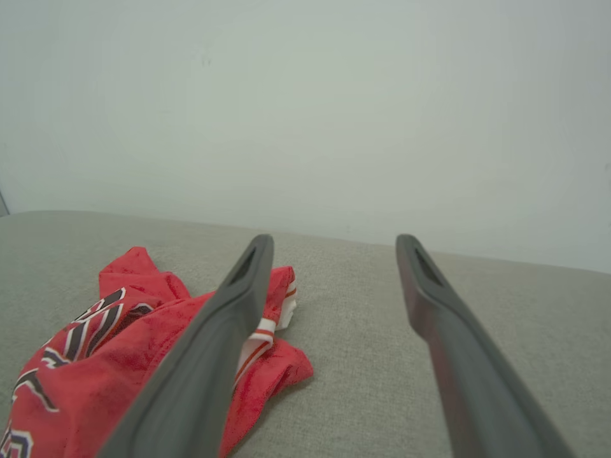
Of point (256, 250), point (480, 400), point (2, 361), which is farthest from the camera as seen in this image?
point (2, 361)

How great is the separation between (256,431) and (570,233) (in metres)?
0.600

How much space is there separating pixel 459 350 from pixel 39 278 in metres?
0.464

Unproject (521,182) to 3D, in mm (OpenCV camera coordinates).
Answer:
(371, -80, 500)

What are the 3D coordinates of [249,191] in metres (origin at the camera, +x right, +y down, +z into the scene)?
(-0.116, -0.080, 0.661)

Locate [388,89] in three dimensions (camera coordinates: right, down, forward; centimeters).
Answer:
(13.8, -23.2, 50.2)

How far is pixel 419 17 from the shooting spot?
44.8cm

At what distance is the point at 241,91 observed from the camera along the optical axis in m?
0.577

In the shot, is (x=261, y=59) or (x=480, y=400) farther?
(x=261, y=59)

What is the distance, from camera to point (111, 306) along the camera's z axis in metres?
0.231

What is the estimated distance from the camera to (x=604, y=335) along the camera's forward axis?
272mm

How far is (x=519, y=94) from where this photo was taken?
450 millimetres

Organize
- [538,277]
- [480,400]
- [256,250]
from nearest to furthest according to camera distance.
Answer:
[480,400] < [256,250] < [538,277]

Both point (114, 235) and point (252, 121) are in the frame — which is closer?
point (114, 235)

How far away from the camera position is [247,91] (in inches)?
22.58

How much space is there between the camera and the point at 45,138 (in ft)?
2.509

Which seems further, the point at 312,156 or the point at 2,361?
the point at 312,156

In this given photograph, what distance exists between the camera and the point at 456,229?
56.7cm

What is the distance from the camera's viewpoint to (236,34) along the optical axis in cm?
53.8

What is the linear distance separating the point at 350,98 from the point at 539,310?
417mm

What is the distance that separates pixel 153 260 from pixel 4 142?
74.3 centimetres

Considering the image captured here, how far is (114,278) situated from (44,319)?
6.8 centimetres

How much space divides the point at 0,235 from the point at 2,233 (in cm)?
1.2
